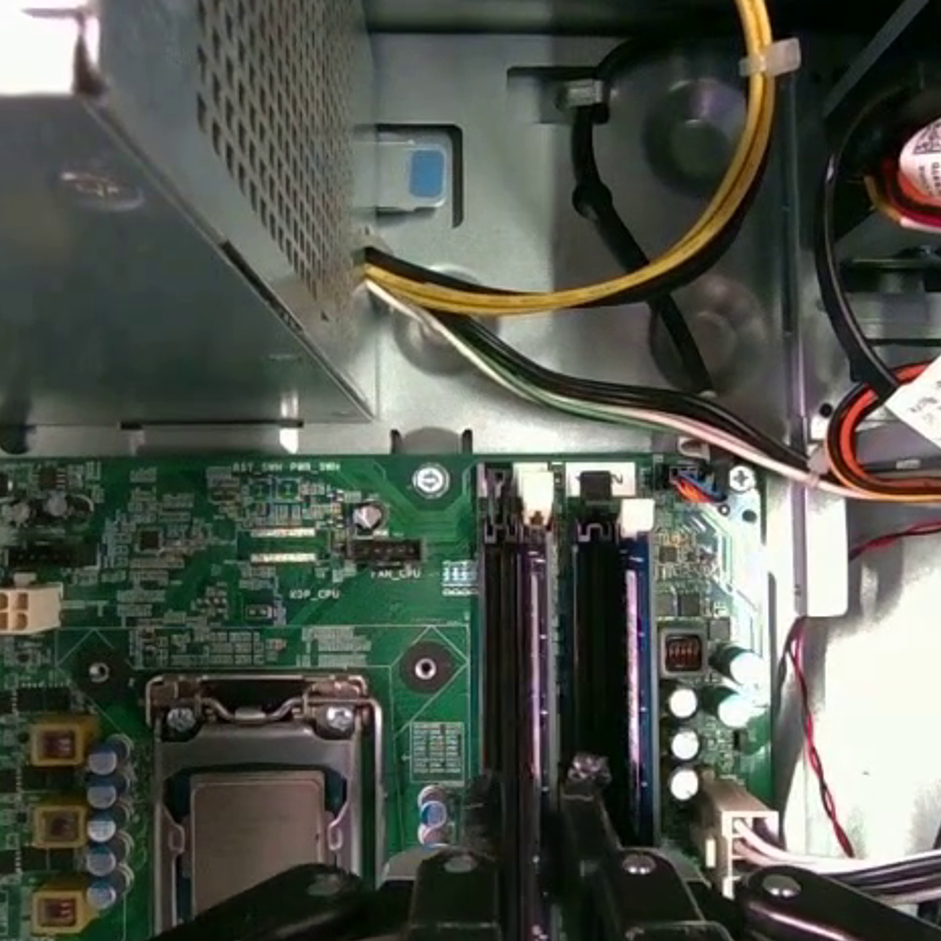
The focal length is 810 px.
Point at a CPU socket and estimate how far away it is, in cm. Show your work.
Location: (254, 812)
Edge pixels: (152, 803), (381, 794)
Apparent size = sqrt((381 - 152)**2 + (803 - 794)**2) = 229 px
Actual size ~ 5.1 cm
Depth = focal length * actual size / apparent size = 810 * 5.1 / 229 = 18.0 cm
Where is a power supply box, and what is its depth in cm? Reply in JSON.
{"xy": [84, 226], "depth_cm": 6.7}
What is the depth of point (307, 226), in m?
0.114
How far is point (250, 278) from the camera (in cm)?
8.5
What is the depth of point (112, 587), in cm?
18.6
